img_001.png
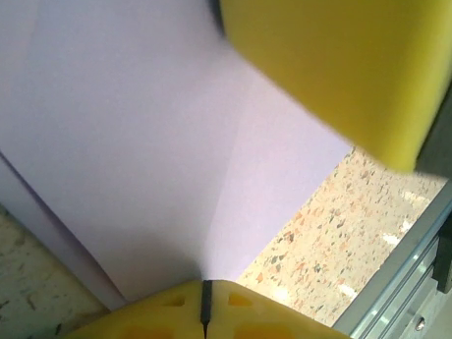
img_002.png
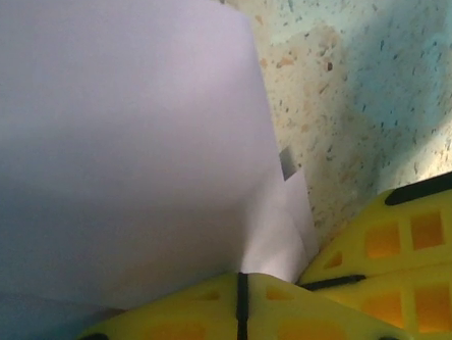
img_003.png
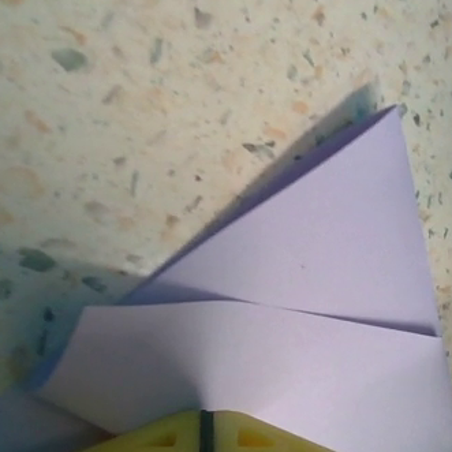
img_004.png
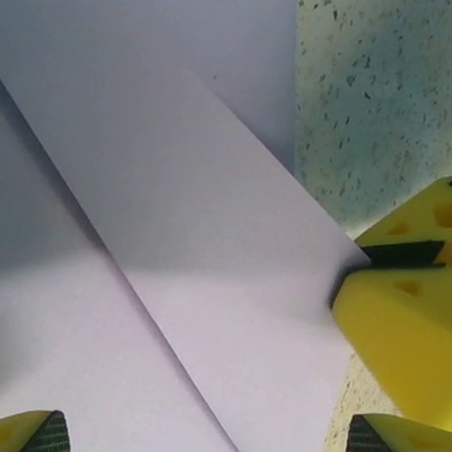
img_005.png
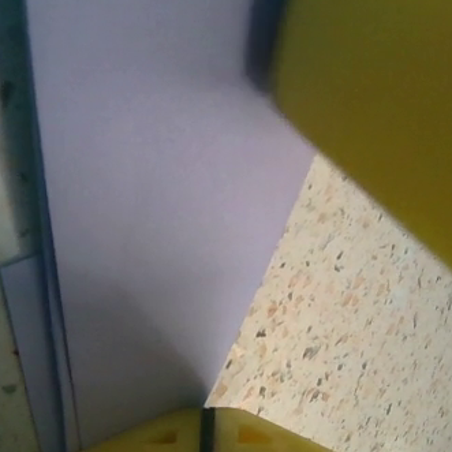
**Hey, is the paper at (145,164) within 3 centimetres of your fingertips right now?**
nope

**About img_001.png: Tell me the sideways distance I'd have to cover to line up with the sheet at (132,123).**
The side offset from the fingertips to the sheet at (132,123) works out to 1.3 centimetres left.

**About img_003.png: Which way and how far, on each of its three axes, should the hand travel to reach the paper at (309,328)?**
For the jaws to reach the paper at (309,328), they need to travel 2.0 centimetres right, 1.2 centimetres up and 1.7 centimetres forward.

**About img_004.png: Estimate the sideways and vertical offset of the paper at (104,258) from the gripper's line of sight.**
Pointing the fingers straight at the paper at (104,258) calls for a shift of 2.2 centimetres left and 1.9 centimetres up.

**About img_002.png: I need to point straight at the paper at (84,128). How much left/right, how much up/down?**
To center the paper at (84,128) on the tool axis, the gripper moves 2.4 centimetres left and 4.9 centimetres up.

